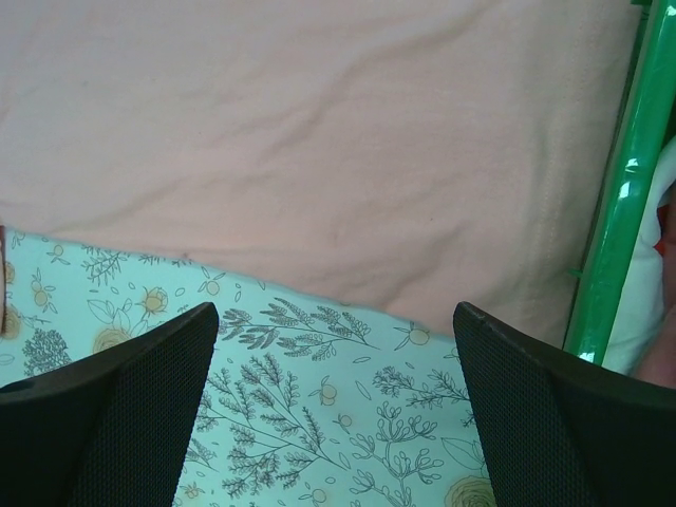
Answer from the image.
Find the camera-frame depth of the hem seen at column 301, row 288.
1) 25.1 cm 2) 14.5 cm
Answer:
1) 25.1 cm
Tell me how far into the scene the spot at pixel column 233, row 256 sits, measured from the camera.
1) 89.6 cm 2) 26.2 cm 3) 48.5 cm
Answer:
2) 26.2 cm
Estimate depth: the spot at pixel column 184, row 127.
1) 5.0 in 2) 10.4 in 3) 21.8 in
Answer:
2) 10.4 in
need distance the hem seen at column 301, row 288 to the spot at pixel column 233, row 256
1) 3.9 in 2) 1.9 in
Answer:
2) 1.9 in
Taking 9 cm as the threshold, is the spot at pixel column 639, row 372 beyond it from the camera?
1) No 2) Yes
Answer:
2) Yes
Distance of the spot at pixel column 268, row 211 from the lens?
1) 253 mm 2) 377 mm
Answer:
1) 253 mm
